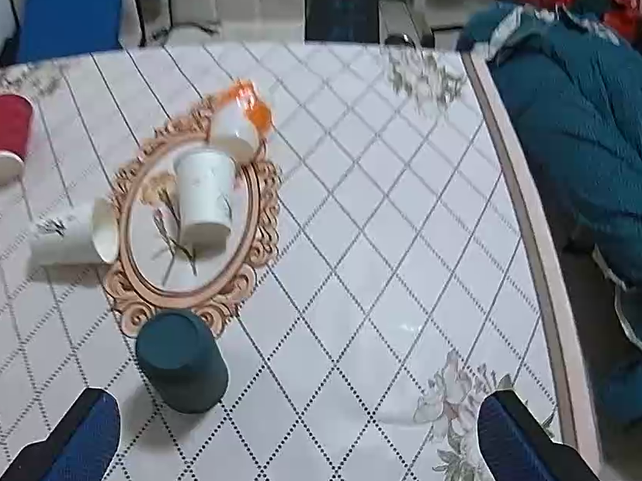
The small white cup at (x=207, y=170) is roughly 5.5 cm across.
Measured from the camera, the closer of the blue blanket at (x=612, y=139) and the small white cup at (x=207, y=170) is the small white cup.
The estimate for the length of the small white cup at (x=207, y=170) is 11.1 cm.
